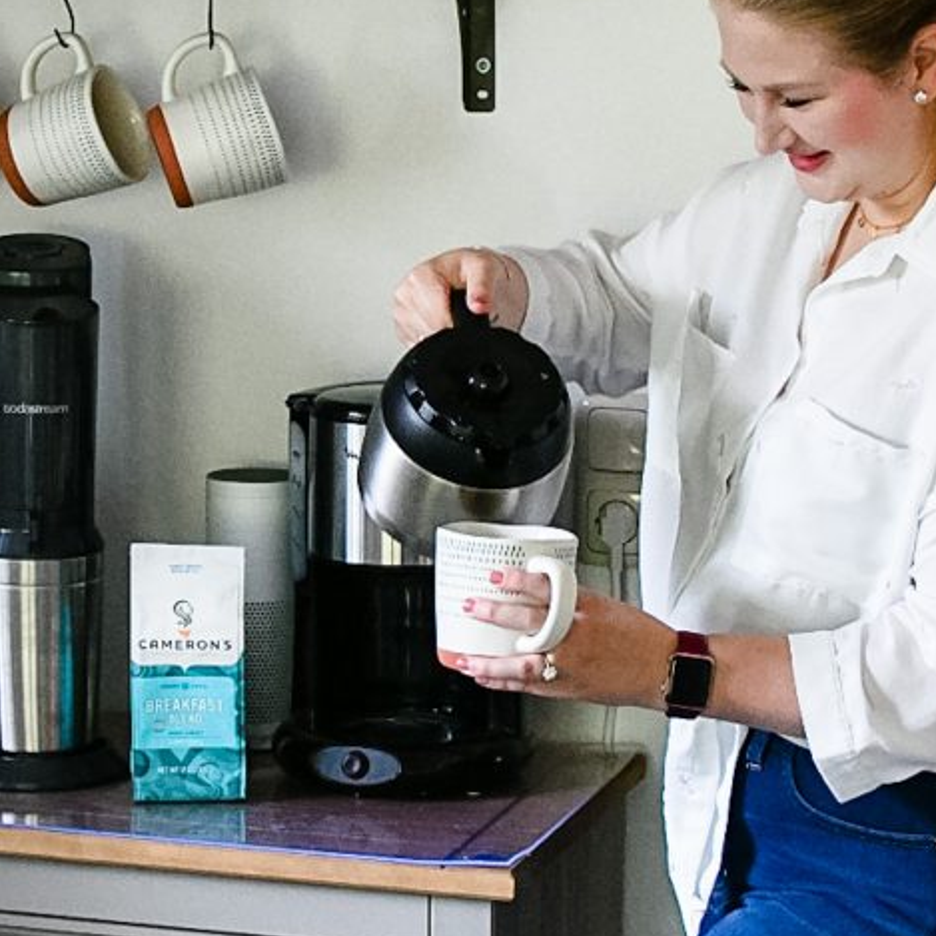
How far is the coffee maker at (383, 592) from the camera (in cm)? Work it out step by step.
Edges: (370, 383), (367, 795)
Physical size ~ 38.6 cm
Size in the image = sqrt((370 - 367)**2 + (795 - 383)**2) = 412 px
Focal length ~ 2480 px
Depth = focal length * physical size / size in the image = 2480 * 38.6 / 412 = 232.3 cm
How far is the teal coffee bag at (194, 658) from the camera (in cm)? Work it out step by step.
Edges: (185, 545), (188, 803)
Physical size ~ 23.6 cm
Size in the image = sqrt((188 - 185)**2 + (803 - 545)**2) = 258 px
Depth = focal length * physical size / size in the image = 2480 * 23.6 / 258 = 226.9 cm
